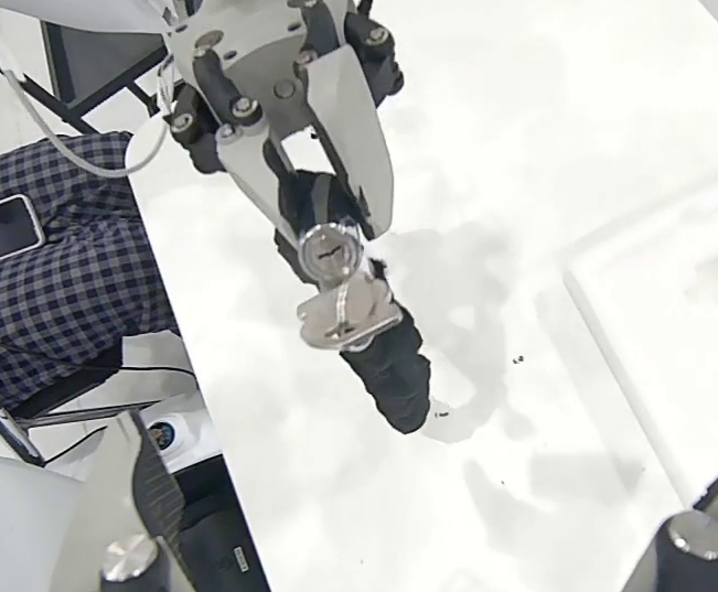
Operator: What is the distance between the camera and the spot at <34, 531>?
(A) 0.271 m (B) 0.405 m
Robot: B
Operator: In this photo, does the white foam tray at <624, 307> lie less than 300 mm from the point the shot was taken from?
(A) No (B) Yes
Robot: A
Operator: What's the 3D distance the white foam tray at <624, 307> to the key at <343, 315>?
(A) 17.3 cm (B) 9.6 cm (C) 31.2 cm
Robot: C
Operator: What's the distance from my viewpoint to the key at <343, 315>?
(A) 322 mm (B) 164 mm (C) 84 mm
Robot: B
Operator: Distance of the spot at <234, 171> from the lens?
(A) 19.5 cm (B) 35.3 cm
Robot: A
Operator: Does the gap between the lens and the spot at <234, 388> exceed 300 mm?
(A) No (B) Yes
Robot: B
